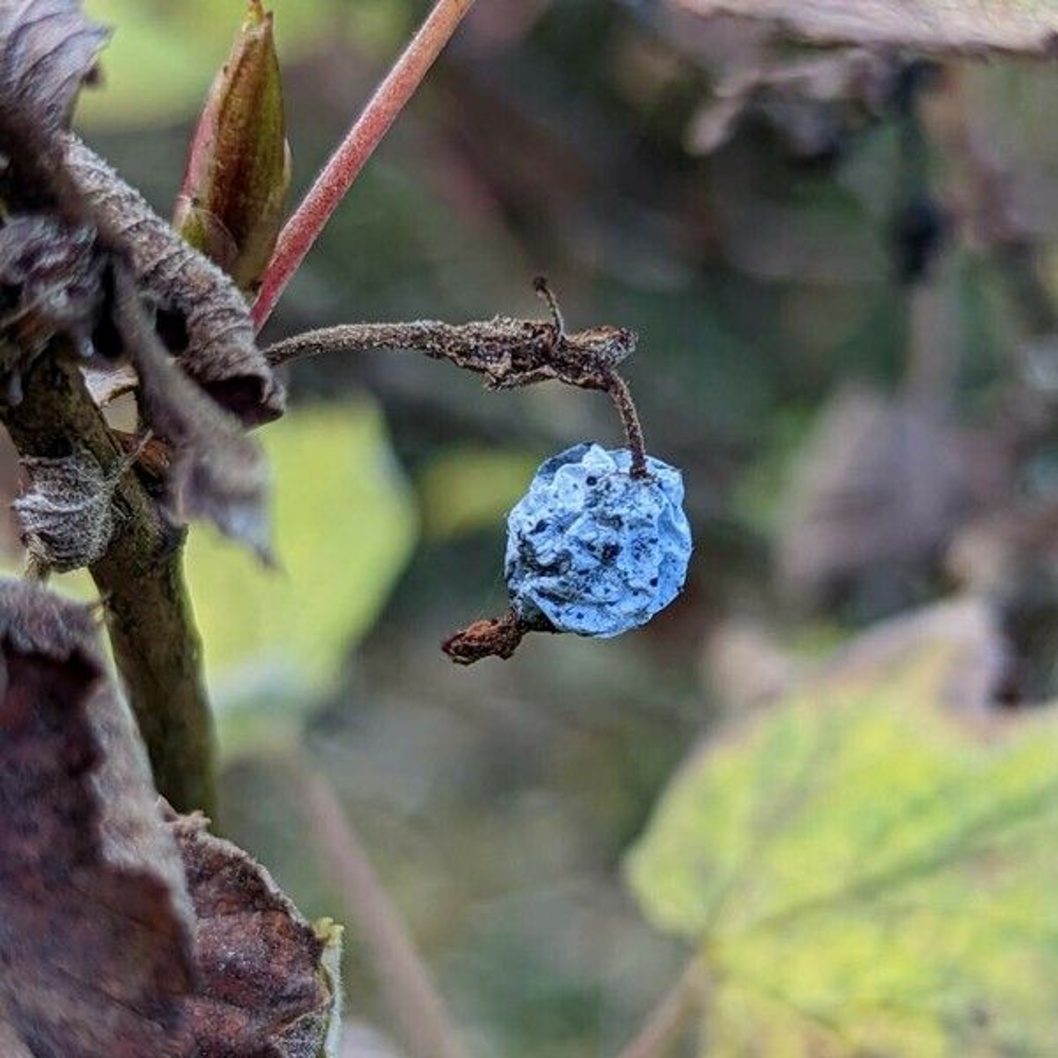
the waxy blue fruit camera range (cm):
10.5
